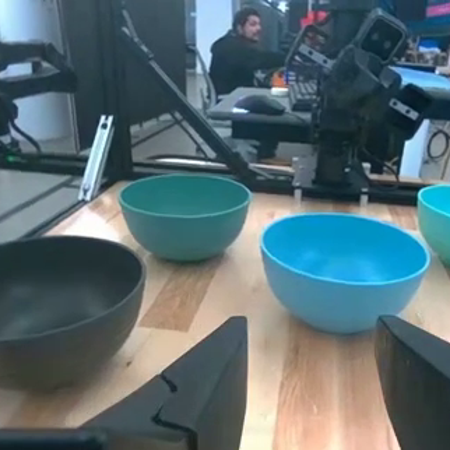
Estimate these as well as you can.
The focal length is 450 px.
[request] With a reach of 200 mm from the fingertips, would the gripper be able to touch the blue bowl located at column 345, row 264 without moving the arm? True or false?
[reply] False
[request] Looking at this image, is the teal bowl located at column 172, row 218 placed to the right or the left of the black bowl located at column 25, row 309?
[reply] Right
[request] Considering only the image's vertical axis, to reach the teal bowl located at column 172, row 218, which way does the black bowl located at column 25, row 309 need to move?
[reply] Up
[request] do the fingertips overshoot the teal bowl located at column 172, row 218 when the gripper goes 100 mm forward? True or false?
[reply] False
